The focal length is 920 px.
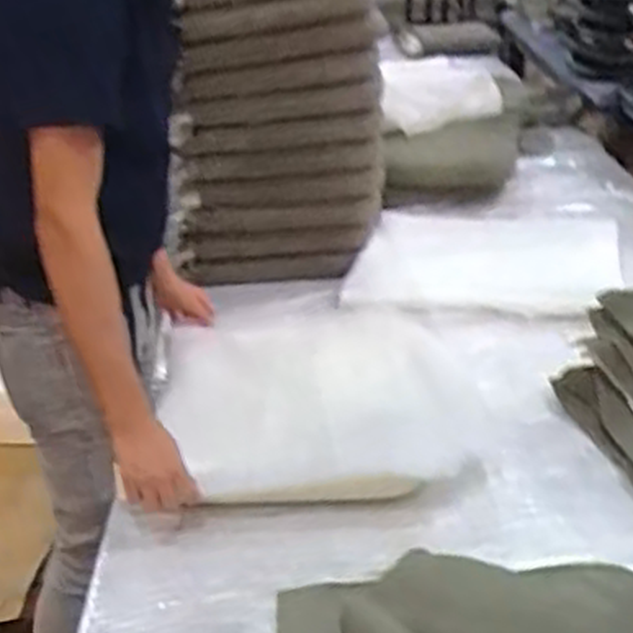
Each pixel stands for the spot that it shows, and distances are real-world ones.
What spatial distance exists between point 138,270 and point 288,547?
0.430 metres

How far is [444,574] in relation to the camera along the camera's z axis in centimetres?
110.1

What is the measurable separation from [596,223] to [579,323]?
2.073 ft

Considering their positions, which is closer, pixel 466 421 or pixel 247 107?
pixel 466 421

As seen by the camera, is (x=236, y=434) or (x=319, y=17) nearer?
(x=236, y=434)

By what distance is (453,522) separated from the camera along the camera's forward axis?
1254 mm

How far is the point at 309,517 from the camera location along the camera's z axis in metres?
1.271

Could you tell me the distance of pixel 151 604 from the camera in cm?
112.1

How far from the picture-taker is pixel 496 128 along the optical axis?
2478 mm

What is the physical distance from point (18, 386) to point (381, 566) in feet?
1.965

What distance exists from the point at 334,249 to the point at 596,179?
872 millimetres

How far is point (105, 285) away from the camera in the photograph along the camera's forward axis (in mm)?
1208

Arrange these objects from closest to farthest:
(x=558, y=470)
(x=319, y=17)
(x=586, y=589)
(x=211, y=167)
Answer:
(x=586, y=589) < (x=558, y=470) < (x=319, y=17) < (x=211, y=167)

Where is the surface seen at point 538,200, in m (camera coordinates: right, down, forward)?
(0.550, -0.287, 2.351)

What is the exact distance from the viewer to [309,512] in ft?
4.209

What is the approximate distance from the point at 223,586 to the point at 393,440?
41.7 centimetres

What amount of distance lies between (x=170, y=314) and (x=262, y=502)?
0.544 metres

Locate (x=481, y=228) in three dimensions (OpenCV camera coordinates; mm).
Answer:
(395, -211, 2257)

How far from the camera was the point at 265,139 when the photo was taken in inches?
76.25

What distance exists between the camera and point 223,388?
1585mm

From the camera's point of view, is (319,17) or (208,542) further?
(319,17)

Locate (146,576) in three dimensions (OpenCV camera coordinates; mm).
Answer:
(-221, 339, 1170)

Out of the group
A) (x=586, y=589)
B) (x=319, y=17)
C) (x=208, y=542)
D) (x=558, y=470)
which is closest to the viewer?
(x=586, y=589)
